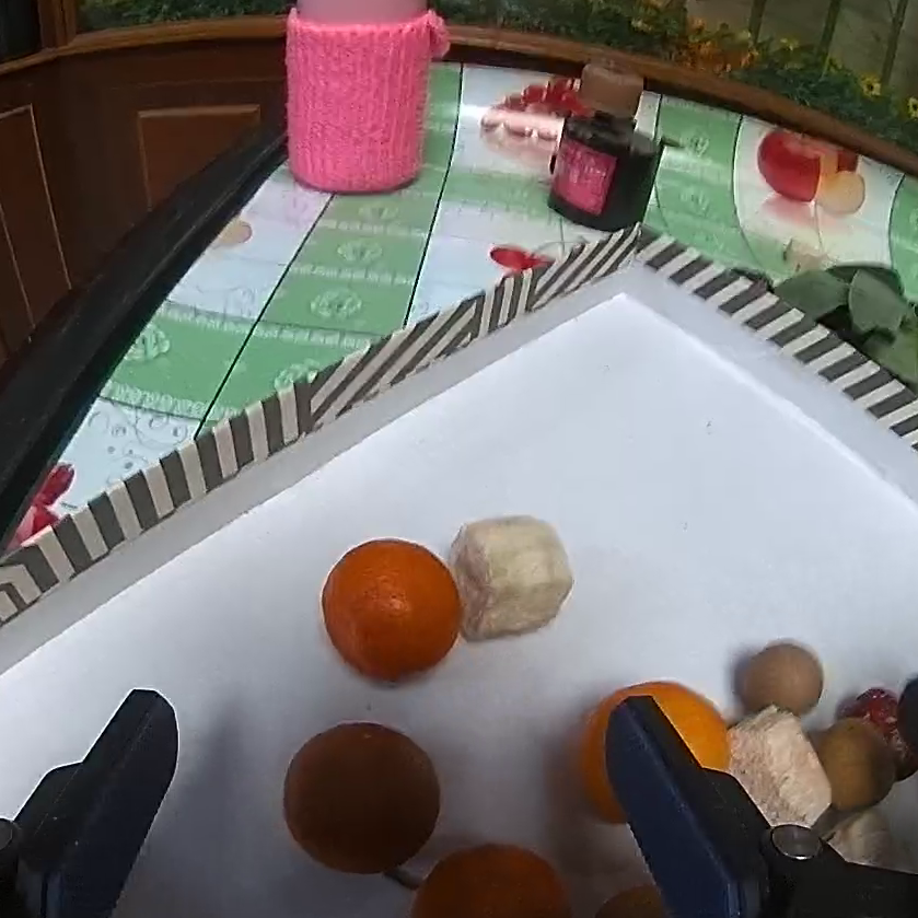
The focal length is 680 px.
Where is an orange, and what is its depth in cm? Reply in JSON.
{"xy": [391, 606], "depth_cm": 14.4}
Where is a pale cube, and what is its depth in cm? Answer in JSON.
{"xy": [511, 579], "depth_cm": 15.1}
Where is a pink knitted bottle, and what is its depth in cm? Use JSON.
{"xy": [358, 54], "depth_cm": 27.2}
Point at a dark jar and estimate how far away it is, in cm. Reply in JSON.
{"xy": [602, 169], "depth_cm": 30.8}
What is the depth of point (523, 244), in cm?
31.7
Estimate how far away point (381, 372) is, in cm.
19.1
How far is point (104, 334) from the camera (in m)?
0.233
